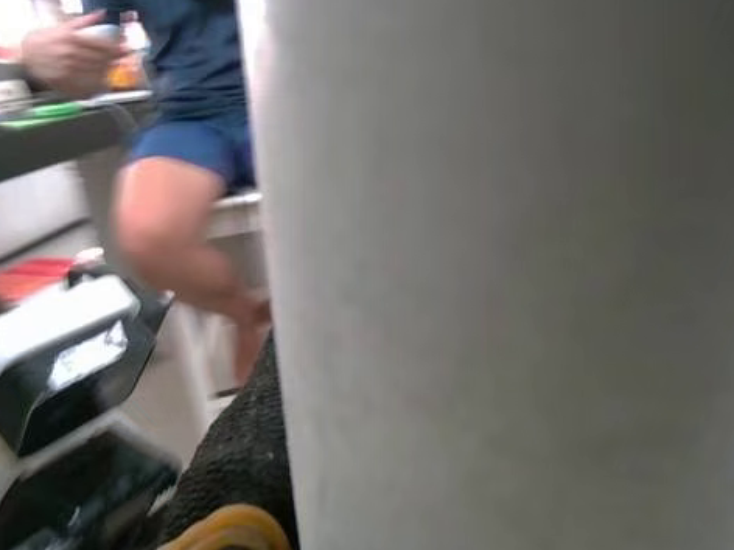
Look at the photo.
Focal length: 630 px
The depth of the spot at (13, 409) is 6.6 inches.
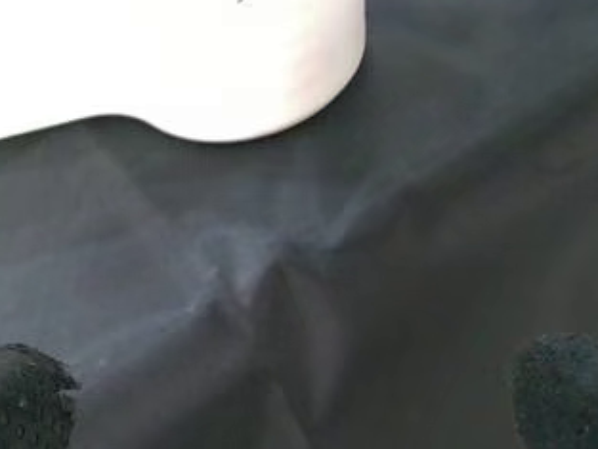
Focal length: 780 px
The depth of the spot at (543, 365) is 3.8 inches.
